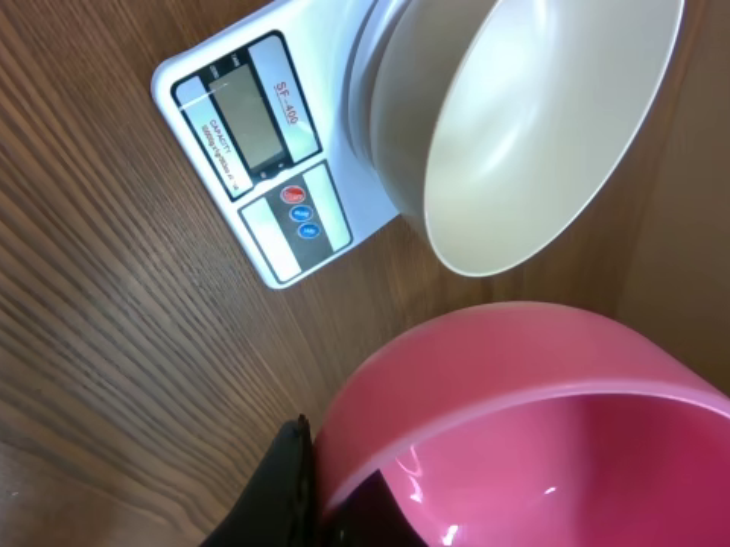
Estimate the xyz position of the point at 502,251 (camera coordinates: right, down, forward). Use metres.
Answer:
(0.077, -0.012, 0.288)

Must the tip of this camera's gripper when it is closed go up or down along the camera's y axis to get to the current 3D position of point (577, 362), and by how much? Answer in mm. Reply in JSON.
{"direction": "up", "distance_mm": 23}

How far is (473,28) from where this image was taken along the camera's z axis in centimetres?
17.3

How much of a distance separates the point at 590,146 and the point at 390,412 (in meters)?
0.278

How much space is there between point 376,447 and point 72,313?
0.239m

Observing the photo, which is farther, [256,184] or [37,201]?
[256,184]

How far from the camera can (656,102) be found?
0.521 m

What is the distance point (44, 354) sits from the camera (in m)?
0.250

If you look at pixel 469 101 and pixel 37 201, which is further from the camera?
pixel 469 101

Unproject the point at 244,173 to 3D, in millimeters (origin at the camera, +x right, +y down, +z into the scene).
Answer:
(-62, -50, 246)

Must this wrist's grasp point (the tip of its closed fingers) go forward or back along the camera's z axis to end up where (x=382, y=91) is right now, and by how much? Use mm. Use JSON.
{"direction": "forward", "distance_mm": 120}

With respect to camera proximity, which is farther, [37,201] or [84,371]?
[84,371]

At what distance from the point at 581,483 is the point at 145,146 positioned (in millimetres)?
217

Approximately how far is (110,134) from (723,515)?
0.780ft

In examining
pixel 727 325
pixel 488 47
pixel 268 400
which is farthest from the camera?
pixel 727 325

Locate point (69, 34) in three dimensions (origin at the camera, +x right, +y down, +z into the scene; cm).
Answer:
(-11.6, -9.4, 18.3)

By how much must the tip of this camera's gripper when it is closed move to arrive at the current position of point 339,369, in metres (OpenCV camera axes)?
(-0.014, 0.051, 0.340)

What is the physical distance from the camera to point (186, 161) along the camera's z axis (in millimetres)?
242

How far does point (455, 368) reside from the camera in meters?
0.067

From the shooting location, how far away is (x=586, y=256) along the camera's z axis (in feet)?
2.075

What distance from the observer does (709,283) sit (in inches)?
26.14

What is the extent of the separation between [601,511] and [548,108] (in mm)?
255

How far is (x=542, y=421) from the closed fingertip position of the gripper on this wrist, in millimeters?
45

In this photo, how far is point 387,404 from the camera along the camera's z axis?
0.069 metres

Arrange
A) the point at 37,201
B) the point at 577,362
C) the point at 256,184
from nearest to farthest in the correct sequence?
1. the point at 577,362
2. the point at 37,201
3. the point at 256,184

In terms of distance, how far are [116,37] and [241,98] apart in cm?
5.6

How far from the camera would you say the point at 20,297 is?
0.225 metres
